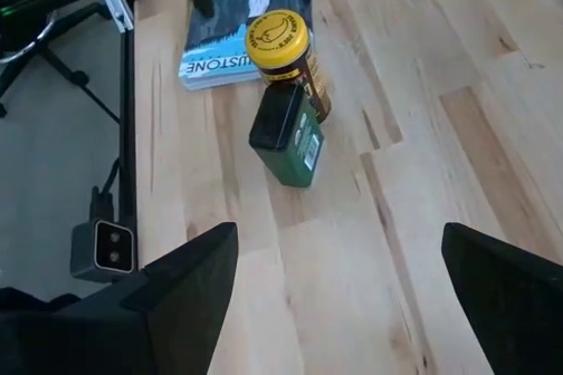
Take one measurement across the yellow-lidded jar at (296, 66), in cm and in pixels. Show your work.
Actual size ≈ 4.5 cm
Opposite edges: (264, 76), (316, 60)
Size in the image = √((316 − 264)² + (76 − 60)²) = 54 px
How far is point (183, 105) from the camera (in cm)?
41.1
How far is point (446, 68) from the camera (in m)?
0.350
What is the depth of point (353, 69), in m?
0.375
